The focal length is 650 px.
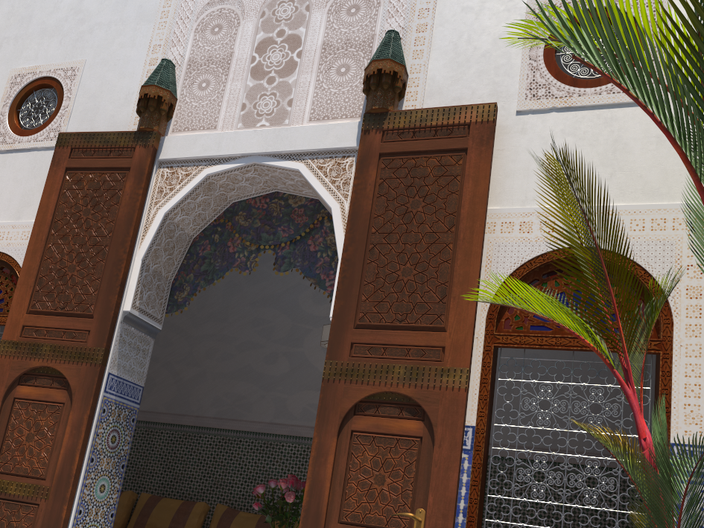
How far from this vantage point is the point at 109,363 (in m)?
2.96

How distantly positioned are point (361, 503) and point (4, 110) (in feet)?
10.3

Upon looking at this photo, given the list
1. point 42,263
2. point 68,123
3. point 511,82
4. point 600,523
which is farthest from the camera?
point 600,523

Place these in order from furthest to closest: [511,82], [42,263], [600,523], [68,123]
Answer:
[600,523]
[68,123]
[42,263]
[511,82]

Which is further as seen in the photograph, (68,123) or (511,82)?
(68,123)

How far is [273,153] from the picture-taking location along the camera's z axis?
3158 millimetres

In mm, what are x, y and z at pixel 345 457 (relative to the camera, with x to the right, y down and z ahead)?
(-25, 728, 2389)

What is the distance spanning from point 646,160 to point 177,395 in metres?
4.18

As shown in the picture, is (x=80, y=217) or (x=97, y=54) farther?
(x=97, y=54)

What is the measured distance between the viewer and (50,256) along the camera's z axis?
3221 millimetres

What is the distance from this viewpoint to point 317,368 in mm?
5180

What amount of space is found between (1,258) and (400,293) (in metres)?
2.22

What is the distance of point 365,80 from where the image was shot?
305cm

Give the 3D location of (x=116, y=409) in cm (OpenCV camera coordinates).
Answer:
(-111, 68, 299)

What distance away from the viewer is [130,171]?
331 centimetres

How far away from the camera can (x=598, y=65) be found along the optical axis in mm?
1581

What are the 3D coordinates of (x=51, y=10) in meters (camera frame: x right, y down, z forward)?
(-1.78, -1.48, 4.14)

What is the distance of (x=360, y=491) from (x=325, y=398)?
0.39 m

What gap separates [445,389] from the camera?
2.37 meters

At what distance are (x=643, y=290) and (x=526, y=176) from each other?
65 cm

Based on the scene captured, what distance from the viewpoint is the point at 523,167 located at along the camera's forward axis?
273 centimetres

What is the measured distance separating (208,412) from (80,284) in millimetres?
2483

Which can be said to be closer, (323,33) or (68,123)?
(323,33)
